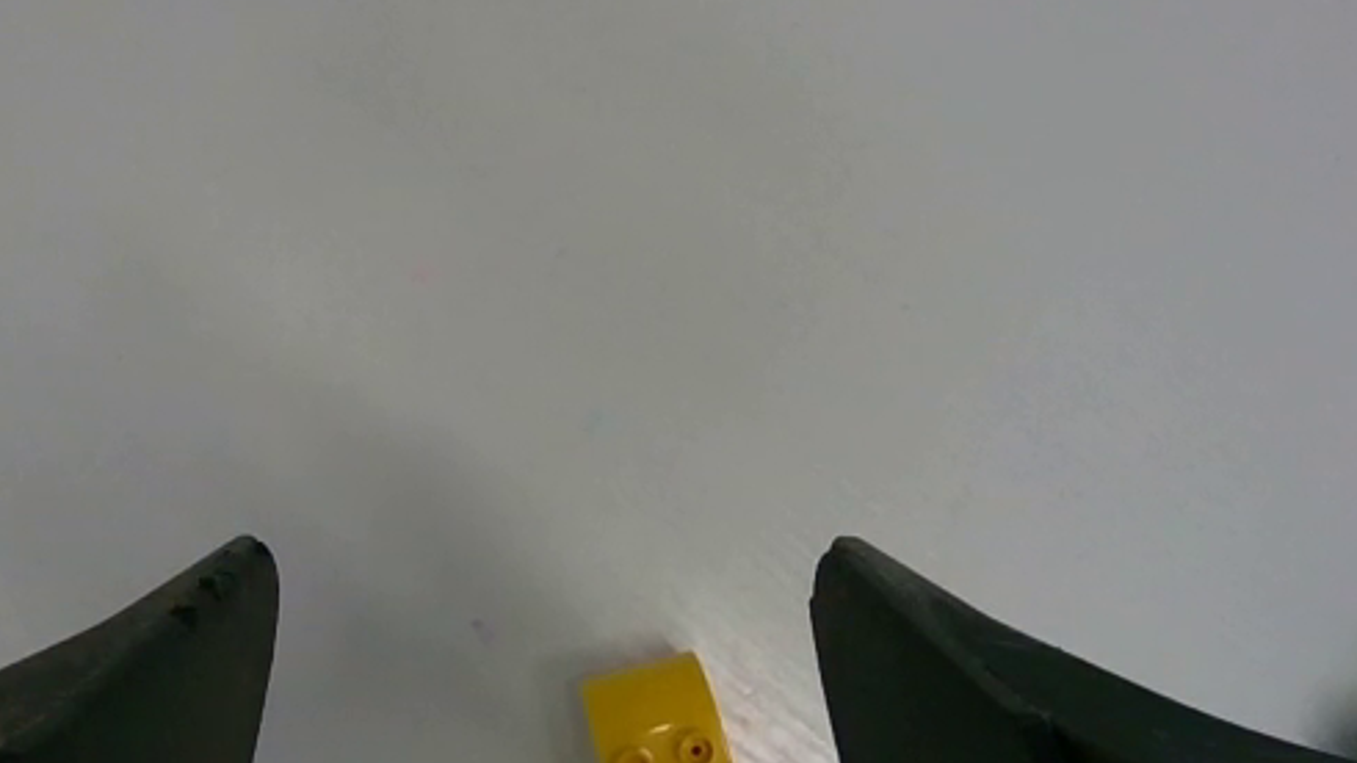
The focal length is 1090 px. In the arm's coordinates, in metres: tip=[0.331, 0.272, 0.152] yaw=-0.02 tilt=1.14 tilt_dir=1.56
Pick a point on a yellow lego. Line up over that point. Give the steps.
Yellow lego: pixel (650, 717)
Where the gripper would land: (564, 646)
Error right in the picture ≈ 0.021 m
Error up in the picture ≈ -0.020 m
Picture right, in the arm's axes = (cos(yaw), sin(yaw)) = (cos(-0.02), sin(-0.02)) = (1.000, -0.020)
Picture up, in the arm's axes = (-sin(yaw), cos(yaw)) = (0.020, 1.000)
Move = error right · picture right + error up · picture up = 0.021 · (1.000, -0.020) + (-0.020) · (0.020, 1.000) = (0.021, -0.020) m
New position = tip + move = (0.331, 0.272) + (0.021, -0.020) = (0.352, 0.252) m
Length of the move = √(0.021² + (-0.020)²) = 0.029 m
Already lined up (within 0.02 m)? 0.029 ≥ 0.02, so no
